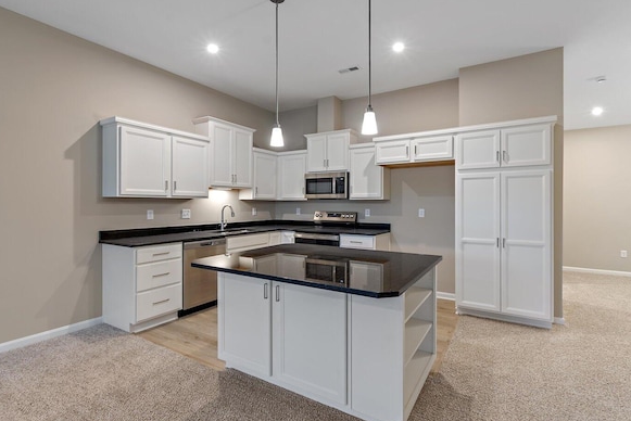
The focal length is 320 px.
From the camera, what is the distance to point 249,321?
2298 mm

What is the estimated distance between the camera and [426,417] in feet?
6.48

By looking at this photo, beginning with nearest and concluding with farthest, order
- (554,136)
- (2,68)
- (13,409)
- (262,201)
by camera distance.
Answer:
(13,409) → (2,68) → (554,136) → (262,201)

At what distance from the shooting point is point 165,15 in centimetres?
294

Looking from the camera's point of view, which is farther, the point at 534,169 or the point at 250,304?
the point at 534,169

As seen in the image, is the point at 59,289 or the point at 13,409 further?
the point at 59,289

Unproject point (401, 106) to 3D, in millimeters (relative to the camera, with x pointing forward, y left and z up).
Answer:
(4718, -1258, 1521)

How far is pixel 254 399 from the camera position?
2.15 meters

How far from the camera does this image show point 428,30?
3165 mm

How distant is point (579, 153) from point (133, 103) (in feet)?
25.1

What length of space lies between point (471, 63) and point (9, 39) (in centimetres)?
467

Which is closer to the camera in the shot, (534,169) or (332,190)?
(534,169)

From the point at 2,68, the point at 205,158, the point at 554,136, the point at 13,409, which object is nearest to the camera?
the point at 13,409

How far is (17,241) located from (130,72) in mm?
2110

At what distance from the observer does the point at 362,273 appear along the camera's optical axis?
1948 millimetres

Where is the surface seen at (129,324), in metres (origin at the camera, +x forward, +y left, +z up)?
(3.27, 1.85, -1.14)

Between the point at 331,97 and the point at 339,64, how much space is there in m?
1.12

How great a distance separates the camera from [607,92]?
4.57 m

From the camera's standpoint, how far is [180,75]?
14.0 feet

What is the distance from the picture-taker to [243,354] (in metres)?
2.35

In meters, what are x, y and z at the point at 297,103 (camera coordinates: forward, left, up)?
(5.47, 0.31, 1.81)

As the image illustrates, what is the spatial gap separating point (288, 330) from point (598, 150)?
709 cm

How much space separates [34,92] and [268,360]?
10.5 feet
